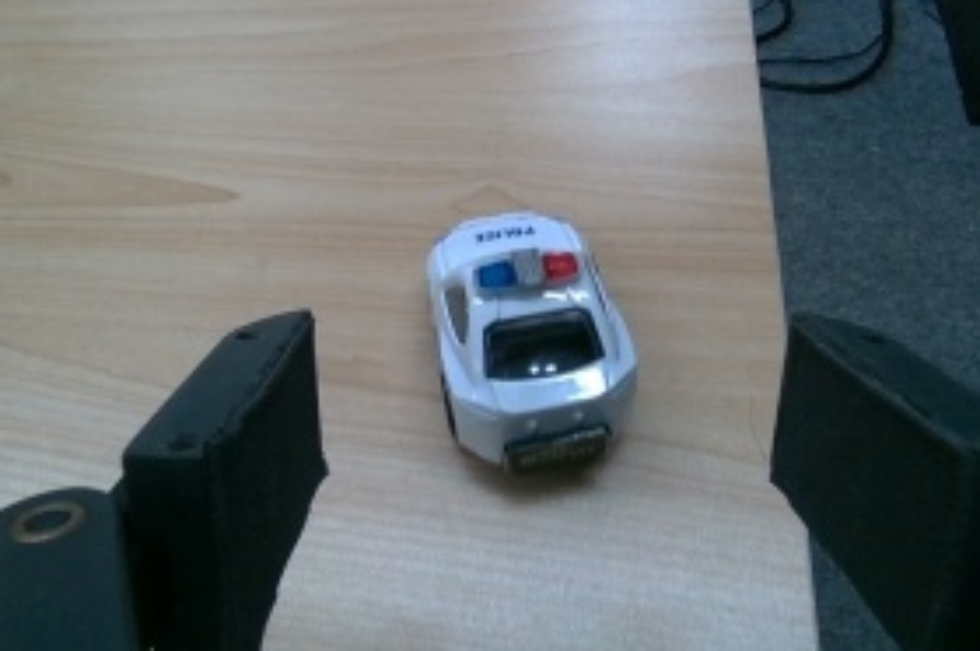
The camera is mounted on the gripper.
The span of the toy police car at (x=530, y=330) from edge to edge is 3.8 centimetres.
The camera sees the toy police car at (x=530, y=330) at a depth of 15.3 centimetres.
